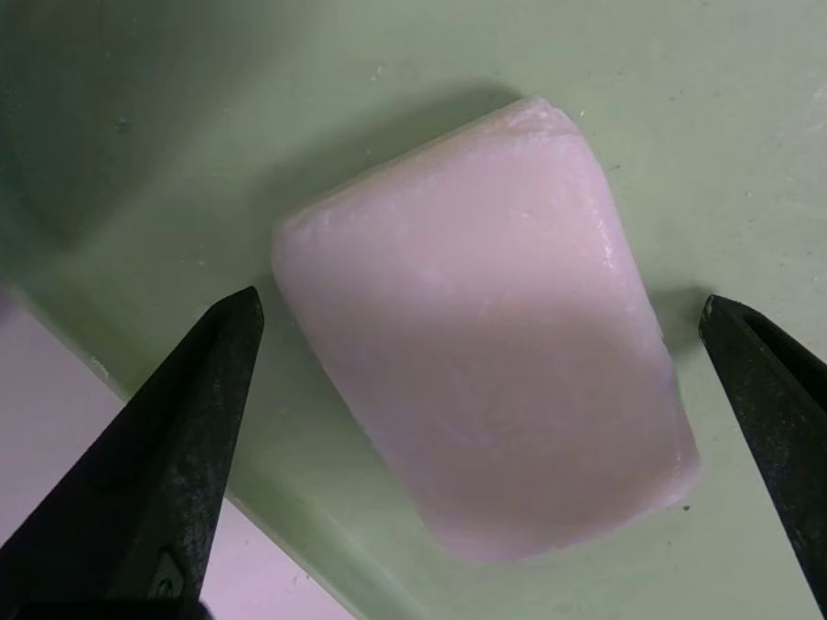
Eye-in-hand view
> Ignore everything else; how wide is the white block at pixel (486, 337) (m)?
Close to 0.058 m.
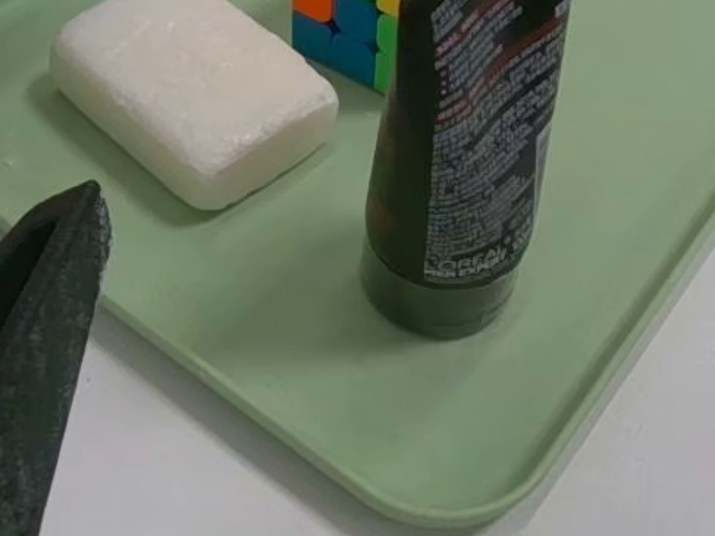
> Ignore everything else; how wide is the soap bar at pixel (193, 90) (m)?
Close to 0.086 m.
